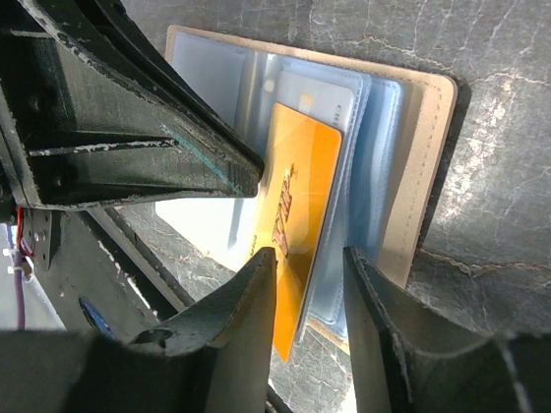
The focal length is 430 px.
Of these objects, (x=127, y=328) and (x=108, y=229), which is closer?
(x=127, y=328)

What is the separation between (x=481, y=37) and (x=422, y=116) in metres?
0.027

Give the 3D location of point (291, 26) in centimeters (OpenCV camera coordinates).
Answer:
(0.7, -7.1, 16.7)

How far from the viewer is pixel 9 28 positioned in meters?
0.137

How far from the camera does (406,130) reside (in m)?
0.128

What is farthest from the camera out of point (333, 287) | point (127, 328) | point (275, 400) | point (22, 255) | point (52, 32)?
point (22, 255)

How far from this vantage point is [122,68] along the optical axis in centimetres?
14.4

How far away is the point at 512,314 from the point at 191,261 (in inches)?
6.61

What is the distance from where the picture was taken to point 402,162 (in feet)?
0.426

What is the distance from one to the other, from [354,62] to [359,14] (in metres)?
0.018

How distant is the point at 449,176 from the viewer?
4.99 inches

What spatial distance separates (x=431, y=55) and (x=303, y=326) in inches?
4.33

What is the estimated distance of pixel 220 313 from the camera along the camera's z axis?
0.087 meters

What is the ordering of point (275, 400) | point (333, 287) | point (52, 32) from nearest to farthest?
point (52, 32)
point (333, 287)
point (275, 400)

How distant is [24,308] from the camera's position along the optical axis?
469mm

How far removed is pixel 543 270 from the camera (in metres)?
0.110

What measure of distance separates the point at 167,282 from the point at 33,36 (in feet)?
0.553

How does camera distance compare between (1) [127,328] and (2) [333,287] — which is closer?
(2) [333,287]

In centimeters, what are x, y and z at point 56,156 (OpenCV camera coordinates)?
(-8.1, -1.9, 16.5)

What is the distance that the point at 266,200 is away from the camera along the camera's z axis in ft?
0.573

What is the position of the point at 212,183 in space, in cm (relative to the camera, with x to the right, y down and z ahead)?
(-2.4, -0.9, 16.9)

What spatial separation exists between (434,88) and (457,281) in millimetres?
60

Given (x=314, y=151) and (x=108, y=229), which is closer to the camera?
(x=314, y=151)
